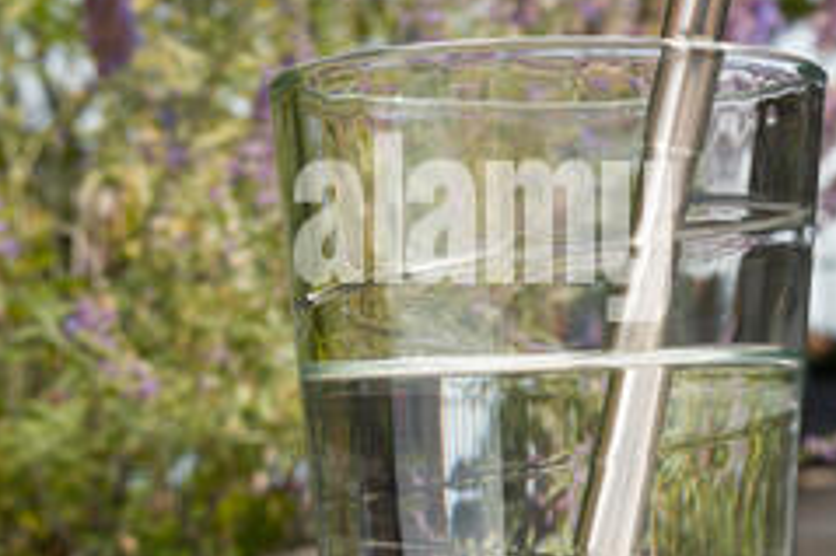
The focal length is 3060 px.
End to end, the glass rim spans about 9 centimeters.
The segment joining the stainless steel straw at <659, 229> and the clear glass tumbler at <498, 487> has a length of 5 centimeters.
